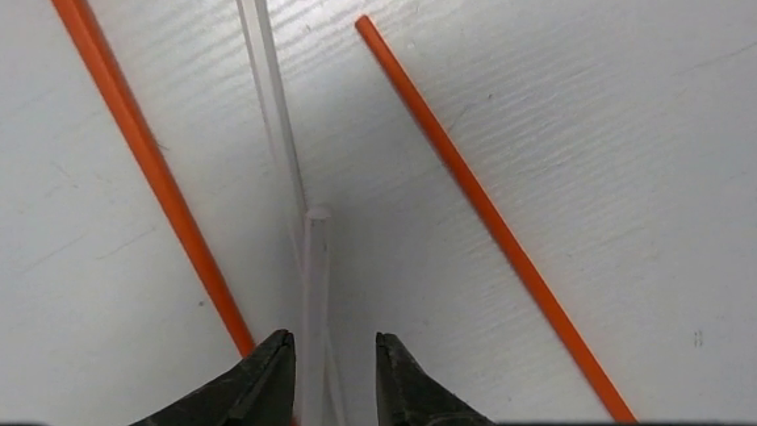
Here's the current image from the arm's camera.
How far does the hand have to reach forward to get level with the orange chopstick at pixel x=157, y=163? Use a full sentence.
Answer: The remaining forward travel before the fingers are even with the orange chopstick at pixel x=157, y=163 is 0.043 meters.
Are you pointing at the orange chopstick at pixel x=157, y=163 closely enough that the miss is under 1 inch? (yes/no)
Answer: no
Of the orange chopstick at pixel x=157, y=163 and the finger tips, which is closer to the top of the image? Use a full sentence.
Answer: The orange chopstick at pixel x=157, y=163 is nearer the top of the image than the finger tips.
